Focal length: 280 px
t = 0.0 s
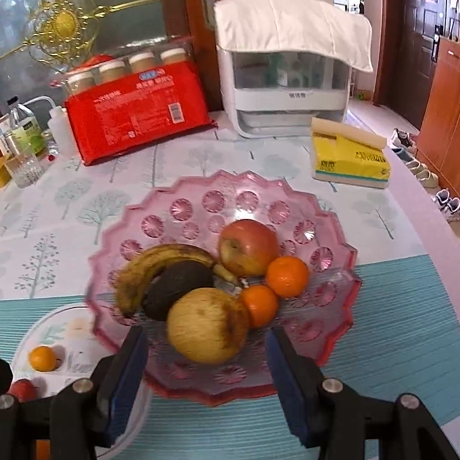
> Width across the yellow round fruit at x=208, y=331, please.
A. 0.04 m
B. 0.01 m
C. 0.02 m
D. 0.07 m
D
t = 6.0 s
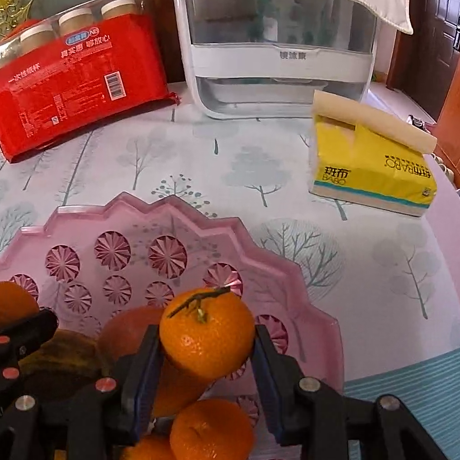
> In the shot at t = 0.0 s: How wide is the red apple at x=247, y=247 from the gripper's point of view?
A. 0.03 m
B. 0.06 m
B
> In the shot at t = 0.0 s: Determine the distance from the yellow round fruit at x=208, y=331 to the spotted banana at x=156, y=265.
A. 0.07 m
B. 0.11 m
B
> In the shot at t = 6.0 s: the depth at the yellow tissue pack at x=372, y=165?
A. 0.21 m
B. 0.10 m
A
